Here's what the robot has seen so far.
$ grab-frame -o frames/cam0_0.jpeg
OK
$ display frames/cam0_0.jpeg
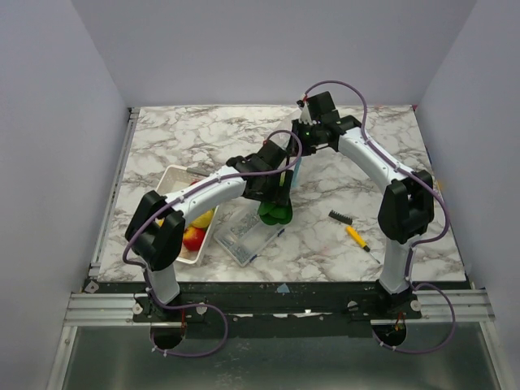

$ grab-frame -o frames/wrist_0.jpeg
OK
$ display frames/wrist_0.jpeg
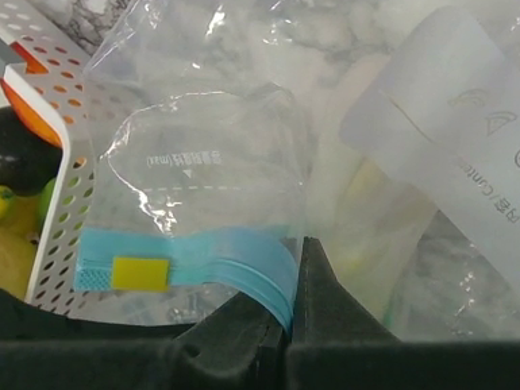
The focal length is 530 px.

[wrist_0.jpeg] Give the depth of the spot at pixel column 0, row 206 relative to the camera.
That's 15.2 inches.
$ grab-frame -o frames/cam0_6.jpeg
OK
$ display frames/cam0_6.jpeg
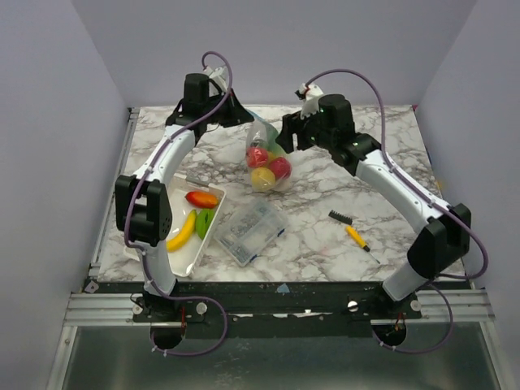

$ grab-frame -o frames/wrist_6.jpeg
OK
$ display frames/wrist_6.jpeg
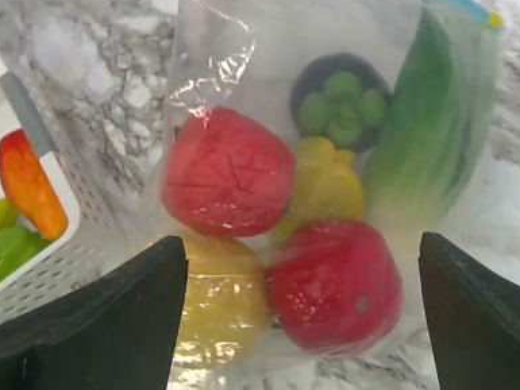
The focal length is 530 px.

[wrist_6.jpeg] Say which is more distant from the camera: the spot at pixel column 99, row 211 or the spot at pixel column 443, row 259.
The spot at pixel column 99, row 211 is the farther one.
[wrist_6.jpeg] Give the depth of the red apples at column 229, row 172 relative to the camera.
Roughly 10.4 inches.
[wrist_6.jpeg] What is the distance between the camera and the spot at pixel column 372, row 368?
It's about 14.6 inches away.
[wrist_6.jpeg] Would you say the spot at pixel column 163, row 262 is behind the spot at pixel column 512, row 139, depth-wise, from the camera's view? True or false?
False
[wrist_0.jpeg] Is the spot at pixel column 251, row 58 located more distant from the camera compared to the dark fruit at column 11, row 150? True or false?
False
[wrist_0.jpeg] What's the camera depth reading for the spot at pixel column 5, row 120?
Somewhere near 15.3 inches.
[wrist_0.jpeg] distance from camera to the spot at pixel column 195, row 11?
12.9 inches or so.
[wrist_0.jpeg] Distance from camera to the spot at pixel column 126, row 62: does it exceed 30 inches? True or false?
False
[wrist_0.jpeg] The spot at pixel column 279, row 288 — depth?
Close to 4.0 inches.
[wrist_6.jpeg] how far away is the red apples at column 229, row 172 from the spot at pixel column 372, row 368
7.7 inches
